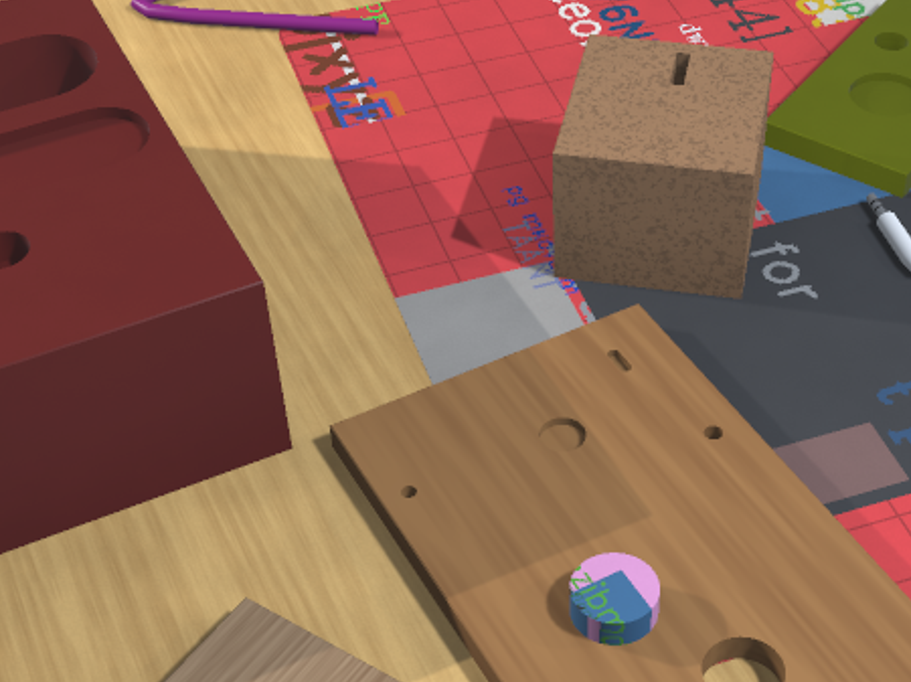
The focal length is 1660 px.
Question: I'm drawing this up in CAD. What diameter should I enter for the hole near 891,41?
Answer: Roughly 1.3 centimeters

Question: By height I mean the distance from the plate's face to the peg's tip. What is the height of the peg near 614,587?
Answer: Roughly 1.0 centimeters

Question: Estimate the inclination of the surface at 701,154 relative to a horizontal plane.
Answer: Roughly 0 degrees

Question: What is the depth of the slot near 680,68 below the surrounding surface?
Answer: Roughly 0.8 centimeters

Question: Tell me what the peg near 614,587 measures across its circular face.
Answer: Roughly 2.5 centimeters

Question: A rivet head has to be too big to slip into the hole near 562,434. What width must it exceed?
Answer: Roughly 1.5 centimeters

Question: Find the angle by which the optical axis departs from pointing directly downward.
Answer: Roughly 47 degrees

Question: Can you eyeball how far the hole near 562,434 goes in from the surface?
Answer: Roughly 0.3 centimeters

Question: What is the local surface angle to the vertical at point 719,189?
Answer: Roughly 0 degrees

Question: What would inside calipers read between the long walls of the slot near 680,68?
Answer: Roughly 0.5 centimeters

